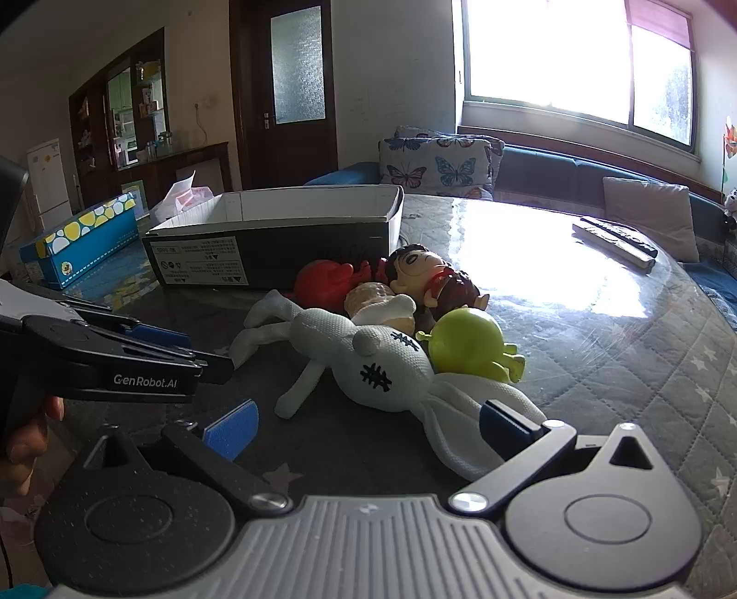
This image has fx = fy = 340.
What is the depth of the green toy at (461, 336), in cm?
21.1
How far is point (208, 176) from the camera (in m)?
2.51
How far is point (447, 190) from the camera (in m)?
1.61
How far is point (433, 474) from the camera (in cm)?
16.7
